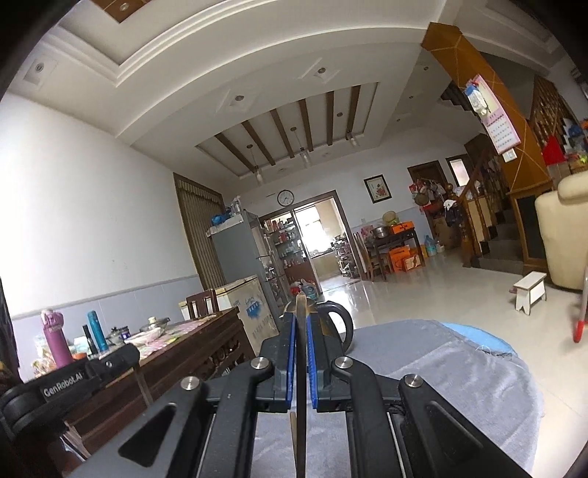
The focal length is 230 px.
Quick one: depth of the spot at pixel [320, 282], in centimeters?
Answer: 526.2 centimeters
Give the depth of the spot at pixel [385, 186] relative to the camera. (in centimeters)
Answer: 455.8 centimeters
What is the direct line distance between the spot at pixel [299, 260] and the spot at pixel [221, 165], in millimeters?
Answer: 2580 millimeters
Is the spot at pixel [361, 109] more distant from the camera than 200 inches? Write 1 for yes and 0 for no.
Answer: 0
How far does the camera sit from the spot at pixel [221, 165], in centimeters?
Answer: 336.1 centimeters
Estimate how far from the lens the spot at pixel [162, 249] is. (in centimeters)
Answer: 207.6 centimeters
